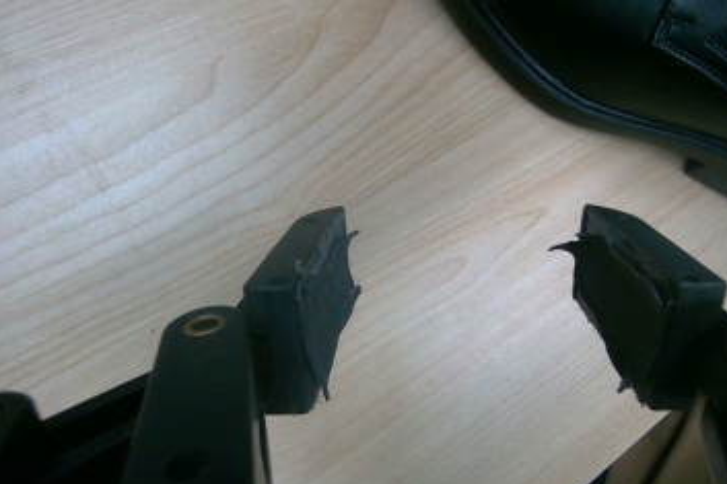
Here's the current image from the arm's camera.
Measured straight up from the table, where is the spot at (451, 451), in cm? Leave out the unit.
0.0
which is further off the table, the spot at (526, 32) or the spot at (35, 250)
spot at (526, 32)
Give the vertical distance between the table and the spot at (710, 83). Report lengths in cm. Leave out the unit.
6.0
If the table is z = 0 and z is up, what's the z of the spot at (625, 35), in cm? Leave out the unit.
5.4
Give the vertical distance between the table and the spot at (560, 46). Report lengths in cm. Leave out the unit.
3.5
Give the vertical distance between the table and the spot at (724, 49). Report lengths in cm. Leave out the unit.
6.9
